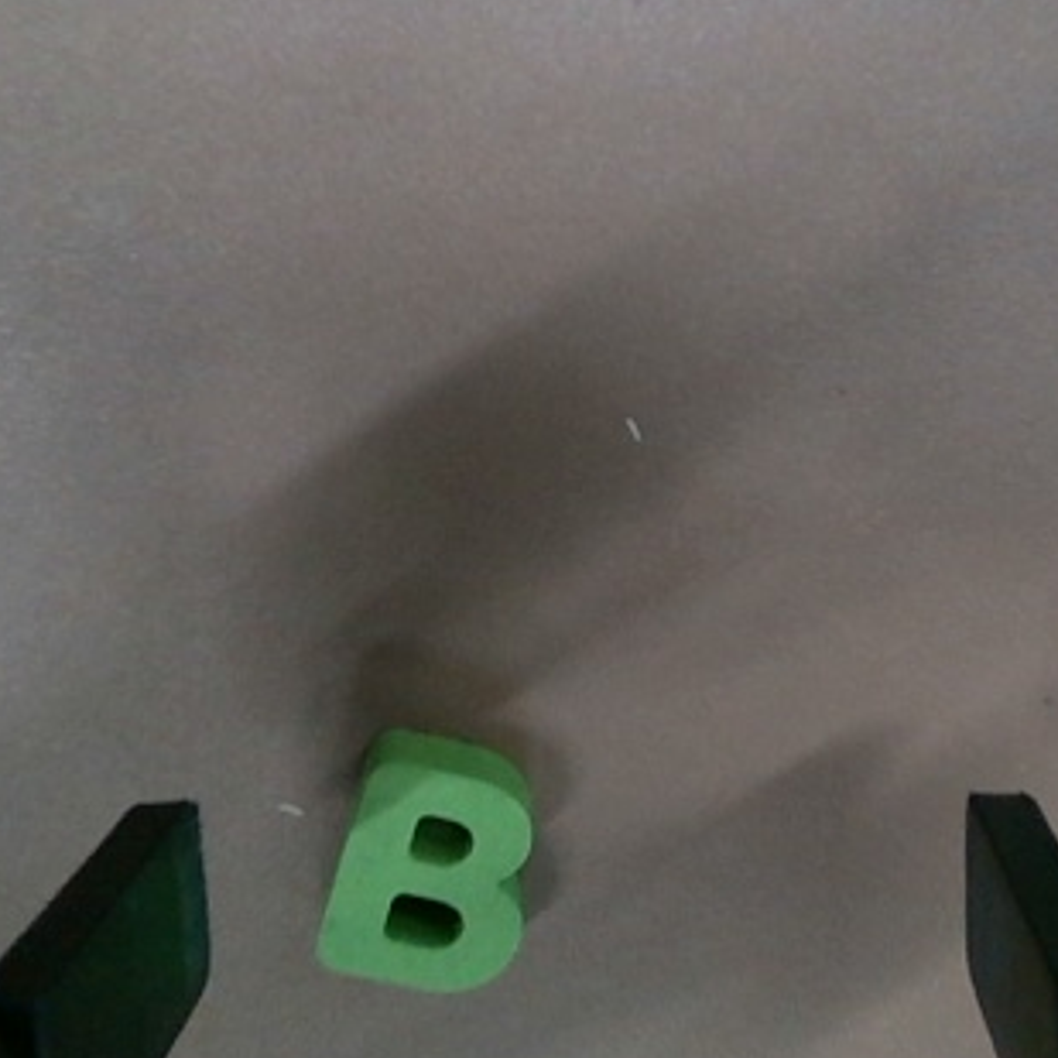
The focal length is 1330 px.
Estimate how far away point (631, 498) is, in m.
0.162
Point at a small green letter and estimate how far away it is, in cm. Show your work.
Position in the image: (426, 915)
Edges: (346, 843), (518, 886)
Apparent size = √((518 - 346)² + (886 - 843)²) = 177 px
Physical size ≈ 2.2 cm
Depth = focal length × physical size / apparent size = 1330 × 2.2 / 177 = 16.5 cm
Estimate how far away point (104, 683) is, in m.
0.161
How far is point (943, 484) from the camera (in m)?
0.165
